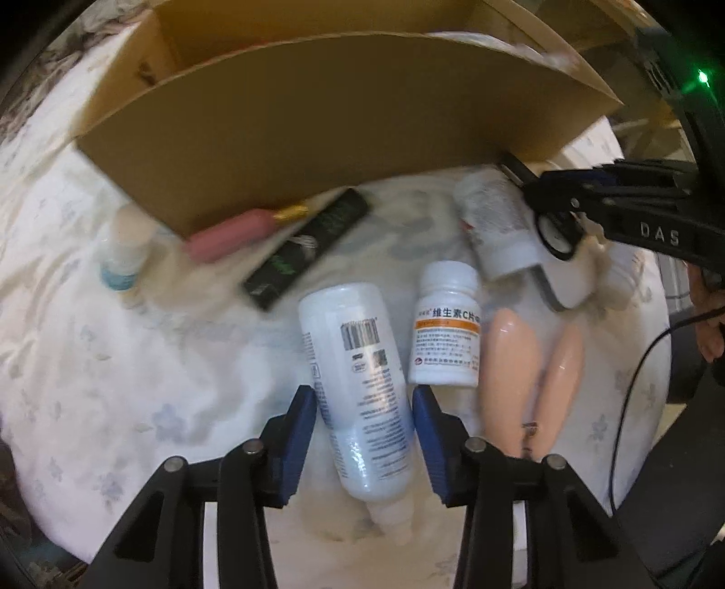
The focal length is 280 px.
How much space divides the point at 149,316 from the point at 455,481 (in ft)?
0.542

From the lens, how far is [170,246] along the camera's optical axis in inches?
5.15

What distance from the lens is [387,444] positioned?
0.104 meters

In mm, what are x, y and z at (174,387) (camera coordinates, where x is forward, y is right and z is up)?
(123, -103, -38)

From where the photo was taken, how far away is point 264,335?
0.439ft

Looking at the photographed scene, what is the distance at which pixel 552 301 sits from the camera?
6.03 inches

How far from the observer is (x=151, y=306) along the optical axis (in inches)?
4.95

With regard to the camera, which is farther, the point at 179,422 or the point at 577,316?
the point at 577,316

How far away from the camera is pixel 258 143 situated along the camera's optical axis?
0.094 m

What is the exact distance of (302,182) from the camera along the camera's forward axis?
0.136m

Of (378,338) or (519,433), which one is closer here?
(378,338)

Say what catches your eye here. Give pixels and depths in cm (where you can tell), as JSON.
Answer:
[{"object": "white-blue bottle", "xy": [357, 380], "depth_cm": 10.4}, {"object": "cable", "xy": [629, 388]}, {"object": "small blue-capped bottle", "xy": [122, 253]}, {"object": "floral sheet", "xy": [113, 385]}, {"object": "black tube", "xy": [303, 253], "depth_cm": 13.9}, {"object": "pink tube", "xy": [231, 236], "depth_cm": 13.1}]

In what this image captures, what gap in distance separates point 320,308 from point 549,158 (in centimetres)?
23.6

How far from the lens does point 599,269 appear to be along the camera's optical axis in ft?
0.503

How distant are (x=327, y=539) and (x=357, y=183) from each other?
211mm

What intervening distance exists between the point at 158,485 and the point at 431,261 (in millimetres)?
156

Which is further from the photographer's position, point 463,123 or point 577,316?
point 577,316

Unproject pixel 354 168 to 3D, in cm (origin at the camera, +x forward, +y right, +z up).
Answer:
(14.1, -0.5, 8.3)
